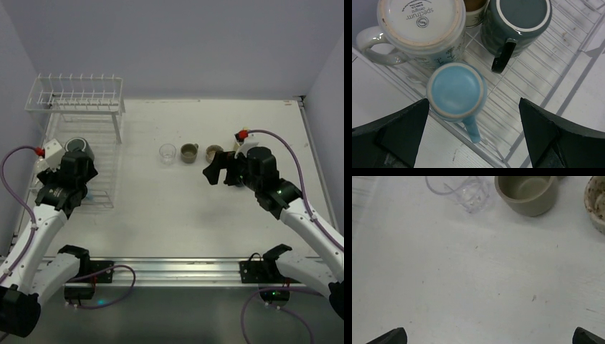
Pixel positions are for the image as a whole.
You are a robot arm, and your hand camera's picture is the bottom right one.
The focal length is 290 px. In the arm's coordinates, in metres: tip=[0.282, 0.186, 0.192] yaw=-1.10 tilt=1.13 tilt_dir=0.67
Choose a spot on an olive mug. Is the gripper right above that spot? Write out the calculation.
Olive mug: at (528, 180)
Spot straight below the gripper: (552, 339)
Error right in the image ≈ -0.017 m
Error up in the image ≈ 0.189 m
Image right, in the arm's axes = (cos(yaw), sin(yaw)) = (cos(-1.10), sin(-1.10)) = (0.454, -0.891)
Image up, in the arm's axes = (-sin(yaw), cos(yaw)) = (0.891, 0.454)
Move = error right · image right + error up · image up = -0.017 · (0.454, -0.891) + 0.189 · (0.891, 0.454) = (0.161, 0.101) m
Goal = tip + move = (0.282, 0.186) + (0.161, 0.101) = (0.443, 0.287) m
Length of the move = √(0.161² + 0.101²) = 0.190 m
Lined up (within 0.02 m)? 0.190 ≥ 0.02, so no
